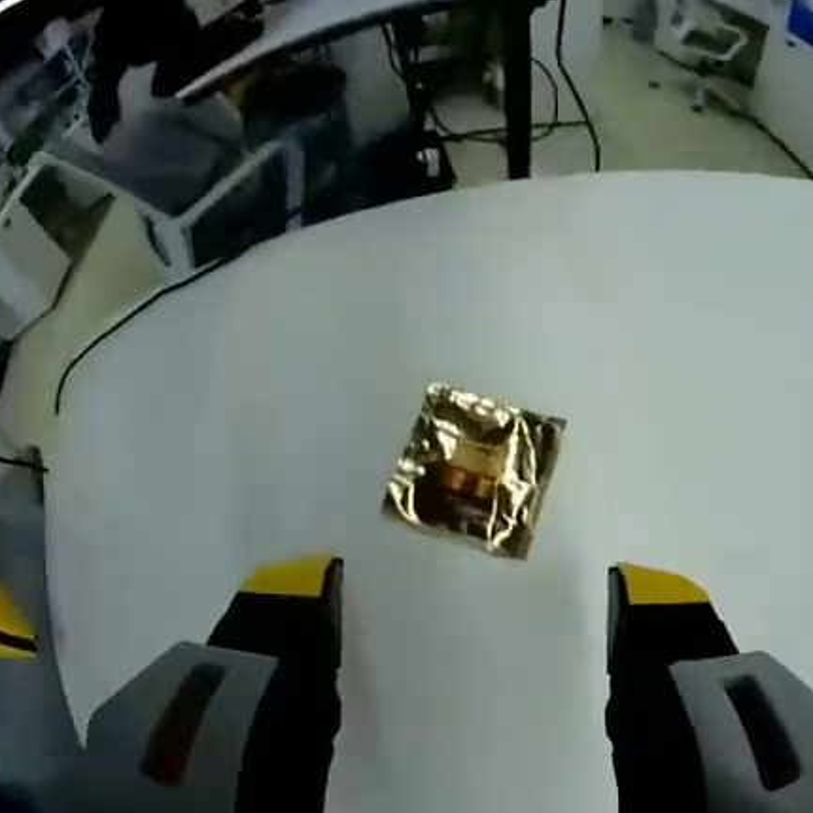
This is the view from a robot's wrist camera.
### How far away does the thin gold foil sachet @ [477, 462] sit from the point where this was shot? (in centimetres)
Maybe 16.3 cm.

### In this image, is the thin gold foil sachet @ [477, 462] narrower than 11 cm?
yes

